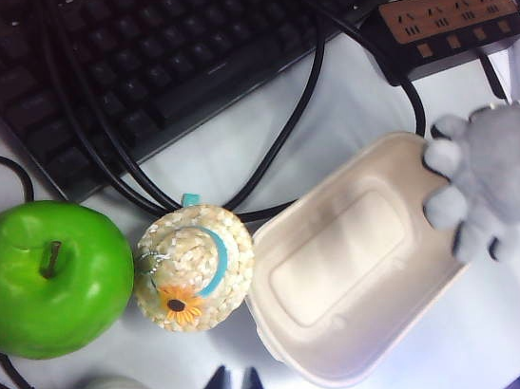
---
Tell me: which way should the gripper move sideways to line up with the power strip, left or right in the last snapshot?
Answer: Right.
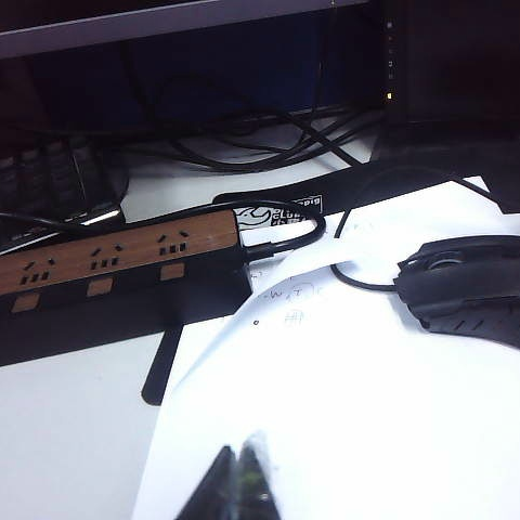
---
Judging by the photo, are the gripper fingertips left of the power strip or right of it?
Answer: Right.
